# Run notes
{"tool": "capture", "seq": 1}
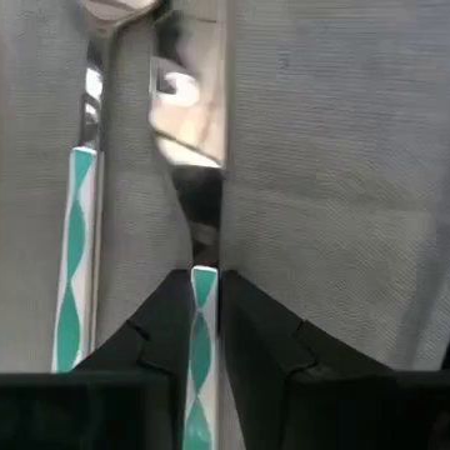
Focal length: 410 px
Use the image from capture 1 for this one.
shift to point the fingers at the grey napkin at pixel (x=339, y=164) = right: 0.023 m, up: 0.038 m
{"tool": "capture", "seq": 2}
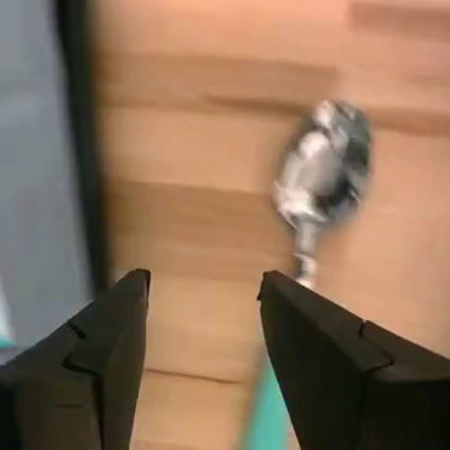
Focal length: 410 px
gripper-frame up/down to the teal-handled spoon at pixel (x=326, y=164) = up: 0.018 m
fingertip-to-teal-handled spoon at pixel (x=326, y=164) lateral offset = right: 0.055 m
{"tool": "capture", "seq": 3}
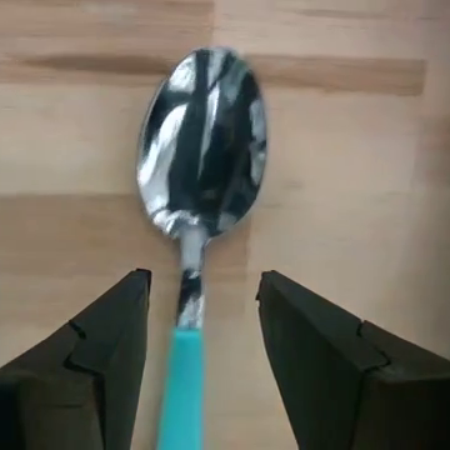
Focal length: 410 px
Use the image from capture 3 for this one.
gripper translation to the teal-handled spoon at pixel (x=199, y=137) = left: 0.003 m, up: 0.038 m, forward: 0.019 m
